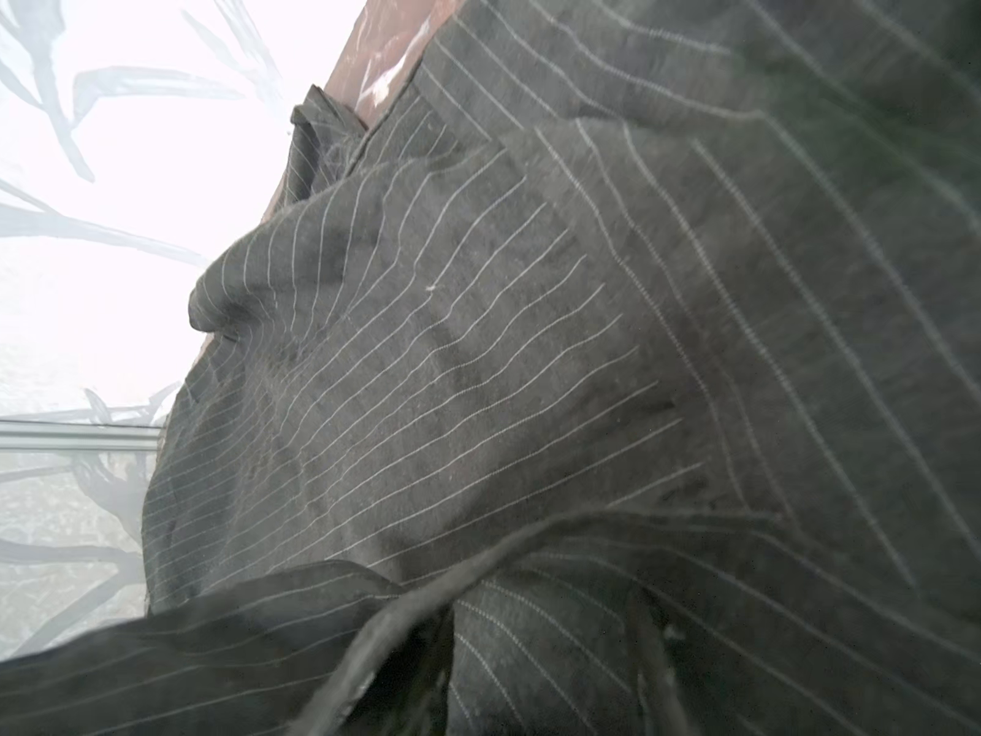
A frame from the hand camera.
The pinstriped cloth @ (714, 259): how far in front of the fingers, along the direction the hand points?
26 mm
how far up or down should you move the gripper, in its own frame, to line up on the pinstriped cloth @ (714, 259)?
up by 68 mm
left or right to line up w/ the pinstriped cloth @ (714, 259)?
right
